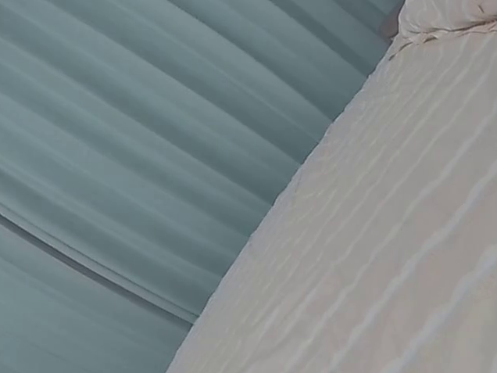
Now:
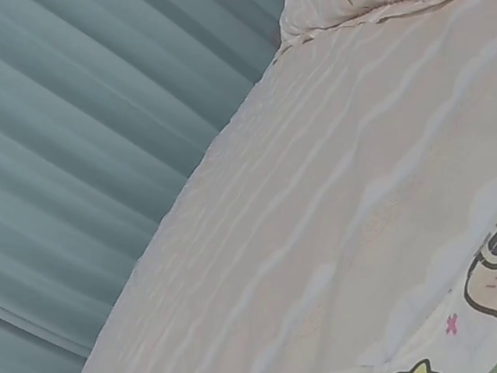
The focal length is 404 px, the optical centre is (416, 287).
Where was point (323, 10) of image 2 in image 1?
[450, 14]
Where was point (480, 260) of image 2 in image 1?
out of view
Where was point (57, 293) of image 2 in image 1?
[167, 261]
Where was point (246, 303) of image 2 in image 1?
[408, 273]
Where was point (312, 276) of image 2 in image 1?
[482, 253]
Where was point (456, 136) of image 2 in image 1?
out of view
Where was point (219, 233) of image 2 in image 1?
[361, 213]
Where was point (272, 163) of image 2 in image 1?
[414, 154]
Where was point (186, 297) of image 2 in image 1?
[328, 268]
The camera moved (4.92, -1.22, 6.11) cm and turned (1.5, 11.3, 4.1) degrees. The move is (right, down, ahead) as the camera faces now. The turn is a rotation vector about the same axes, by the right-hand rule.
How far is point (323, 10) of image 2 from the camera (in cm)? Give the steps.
In image 1: (450, 14)
Lens distortion: too large to triangulate
Estimated depth ≈ 53.5 cm
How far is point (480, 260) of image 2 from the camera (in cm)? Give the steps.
In image 1: out of view, so can't triangulate
Estimated depth ≈ 12.5 cm
